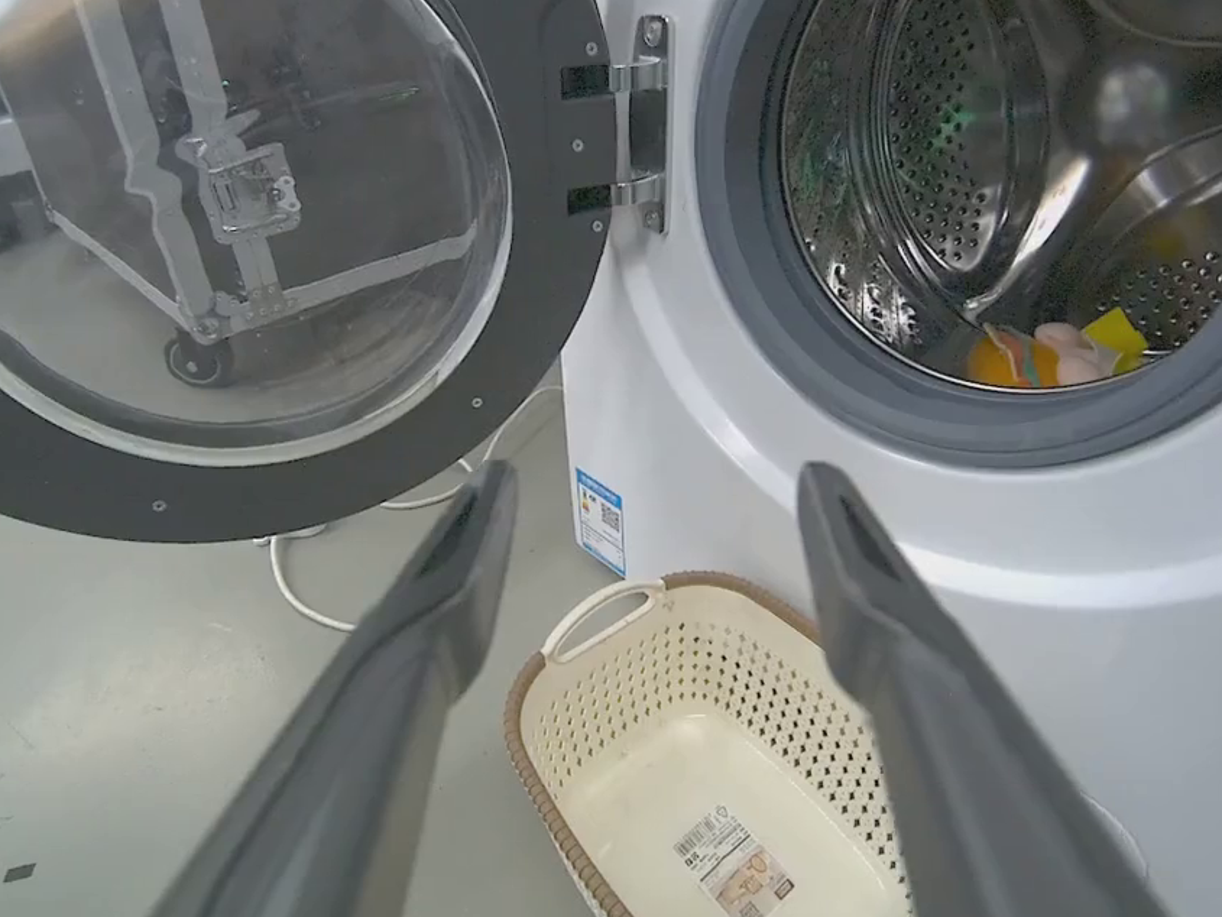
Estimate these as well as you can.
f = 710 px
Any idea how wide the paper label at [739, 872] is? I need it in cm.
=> about 5.4 cm
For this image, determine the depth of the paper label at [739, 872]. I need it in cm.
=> about 54.0 cm
